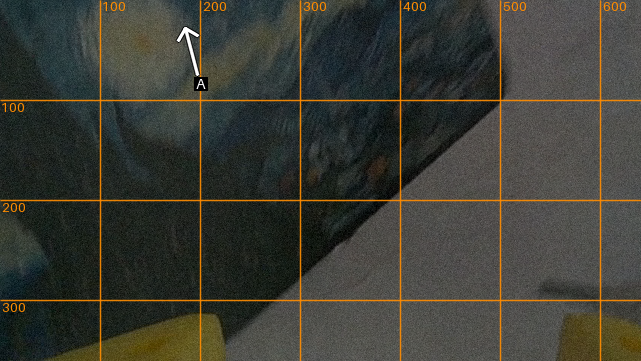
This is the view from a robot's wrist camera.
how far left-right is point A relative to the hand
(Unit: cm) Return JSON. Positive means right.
{"right_cm": -6.0}

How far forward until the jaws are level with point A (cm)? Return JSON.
{"estimate_cm": 10.1}

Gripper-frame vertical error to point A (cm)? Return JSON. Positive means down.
{"down_cm": -2.0}

